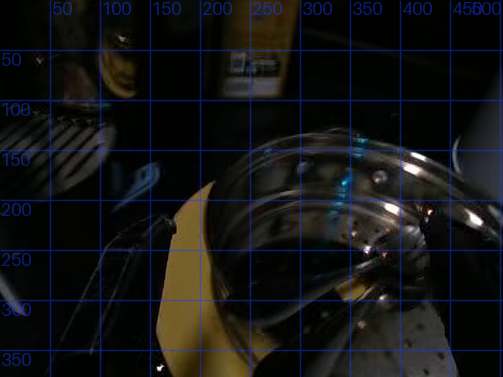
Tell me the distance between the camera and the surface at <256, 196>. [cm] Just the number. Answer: 23.9
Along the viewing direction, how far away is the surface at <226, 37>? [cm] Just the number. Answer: 37.6
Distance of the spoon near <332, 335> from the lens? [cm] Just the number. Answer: 14.9
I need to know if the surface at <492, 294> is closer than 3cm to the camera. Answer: No.
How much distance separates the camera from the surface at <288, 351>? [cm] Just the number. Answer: 14.2
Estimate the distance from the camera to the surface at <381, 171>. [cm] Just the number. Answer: 25.1
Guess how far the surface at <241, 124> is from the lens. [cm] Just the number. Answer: 38.0
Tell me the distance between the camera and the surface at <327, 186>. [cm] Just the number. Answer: 25.3
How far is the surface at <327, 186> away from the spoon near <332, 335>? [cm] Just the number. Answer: 11.8
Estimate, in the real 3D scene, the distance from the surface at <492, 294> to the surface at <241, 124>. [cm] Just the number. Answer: 32.1
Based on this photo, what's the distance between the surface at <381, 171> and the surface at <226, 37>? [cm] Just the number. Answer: 20.4
